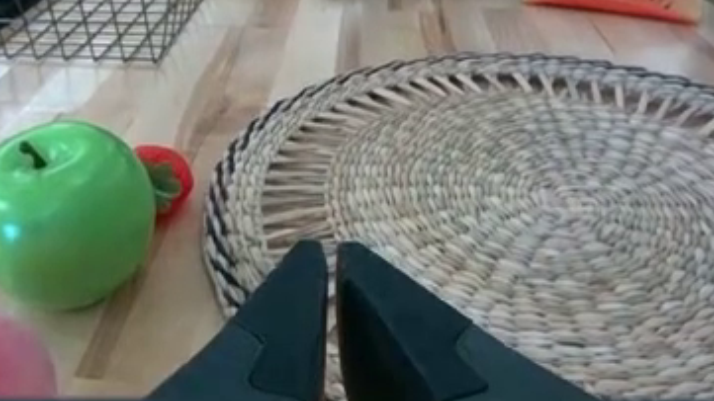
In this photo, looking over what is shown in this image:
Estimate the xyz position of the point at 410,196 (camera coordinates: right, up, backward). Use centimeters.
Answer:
(2.3, 0.2, -29.8)

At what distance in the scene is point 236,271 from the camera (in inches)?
9.97

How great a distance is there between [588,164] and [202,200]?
0.189 m

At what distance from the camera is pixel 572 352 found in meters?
0.237

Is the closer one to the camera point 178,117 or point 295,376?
point 295,376

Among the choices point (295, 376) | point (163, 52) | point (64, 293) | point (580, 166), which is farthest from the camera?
point (163, 52)

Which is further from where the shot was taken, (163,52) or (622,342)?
(163,52)

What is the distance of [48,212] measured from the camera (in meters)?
0.222

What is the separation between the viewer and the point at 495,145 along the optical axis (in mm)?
337

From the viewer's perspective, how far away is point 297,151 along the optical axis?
0.321 meters

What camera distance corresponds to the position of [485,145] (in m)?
0.336

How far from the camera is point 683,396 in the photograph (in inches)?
8.94

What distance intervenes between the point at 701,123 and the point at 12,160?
34.0 centimetres

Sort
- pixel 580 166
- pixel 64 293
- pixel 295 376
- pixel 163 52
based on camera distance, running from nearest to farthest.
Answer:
1. pixel 295 376
2. pixel 64 293
3. pixel 580 166
4. pixel 163 52

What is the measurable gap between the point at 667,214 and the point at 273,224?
17.0 centimetres

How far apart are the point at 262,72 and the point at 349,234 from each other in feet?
0.659

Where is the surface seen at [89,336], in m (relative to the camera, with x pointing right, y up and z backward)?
(-0.099, -0.051, -0.230)

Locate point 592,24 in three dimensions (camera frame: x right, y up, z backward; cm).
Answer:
(18.2, 13.9, -52.1)

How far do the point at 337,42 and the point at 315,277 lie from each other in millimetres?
412

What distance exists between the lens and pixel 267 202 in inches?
11.32

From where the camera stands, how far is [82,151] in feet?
0.772

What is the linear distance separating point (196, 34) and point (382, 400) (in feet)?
1.475

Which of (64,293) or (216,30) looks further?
(216,30)
